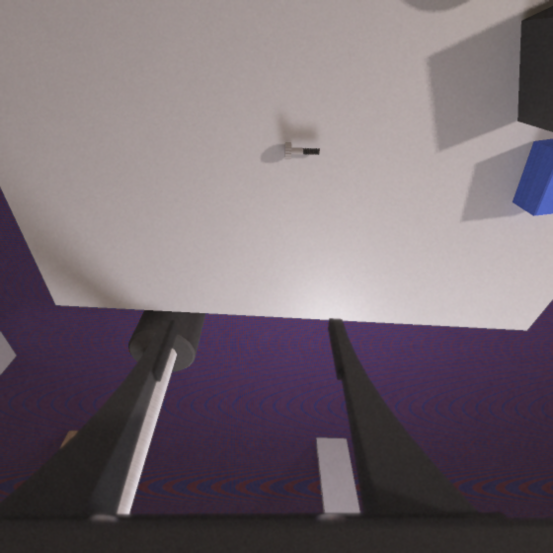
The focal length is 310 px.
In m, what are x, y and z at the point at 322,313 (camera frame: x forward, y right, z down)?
(0.406, 0.061, 0.049)

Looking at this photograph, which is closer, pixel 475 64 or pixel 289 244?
pixel 475 64

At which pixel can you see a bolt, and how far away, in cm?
(298, 151), 27.2 cm

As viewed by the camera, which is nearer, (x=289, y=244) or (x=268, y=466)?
(x=289, y=244)

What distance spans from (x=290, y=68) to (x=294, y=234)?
15.0 cm

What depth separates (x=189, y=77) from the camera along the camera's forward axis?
0.247 metres

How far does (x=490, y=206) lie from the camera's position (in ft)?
1.040

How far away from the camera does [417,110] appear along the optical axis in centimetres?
26.2

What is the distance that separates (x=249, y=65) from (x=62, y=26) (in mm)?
139

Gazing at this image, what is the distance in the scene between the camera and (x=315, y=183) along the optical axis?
300 mm

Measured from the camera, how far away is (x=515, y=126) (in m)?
0.271

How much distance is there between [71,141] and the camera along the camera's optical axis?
0.275m

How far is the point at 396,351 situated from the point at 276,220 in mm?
1444

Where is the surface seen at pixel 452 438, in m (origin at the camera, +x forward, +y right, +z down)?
(2.131, 1.227, 1.130)

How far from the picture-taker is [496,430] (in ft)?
6.764

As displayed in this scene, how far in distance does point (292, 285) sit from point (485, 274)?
0.232 metres

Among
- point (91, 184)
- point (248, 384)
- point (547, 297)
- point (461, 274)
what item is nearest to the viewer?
point (91, 184)

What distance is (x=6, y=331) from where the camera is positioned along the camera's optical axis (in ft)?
4.731
